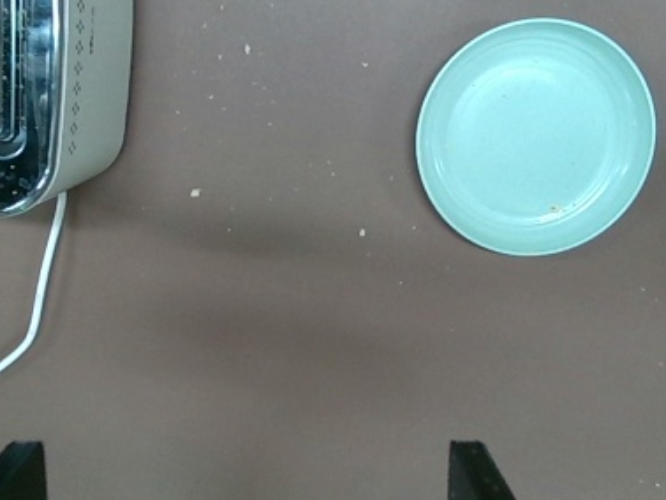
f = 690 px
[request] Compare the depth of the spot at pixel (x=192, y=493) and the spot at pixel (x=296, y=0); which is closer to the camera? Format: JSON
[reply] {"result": "spot at pixel (x=296, y=0)"}
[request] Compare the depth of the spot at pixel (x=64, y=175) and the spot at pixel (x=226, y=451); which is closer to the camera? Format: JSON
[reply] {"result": "spot at pixel (x=64, y=175)"}
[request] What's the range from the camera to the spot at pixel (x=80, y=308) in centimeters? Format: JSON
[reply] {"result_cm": 62.2}
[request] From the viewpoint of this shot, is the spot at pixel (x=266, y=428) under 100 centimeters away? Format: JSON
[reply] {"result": true}
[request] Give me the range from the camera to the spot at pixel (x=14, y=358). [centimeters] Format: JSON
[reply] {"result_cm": 62.8}
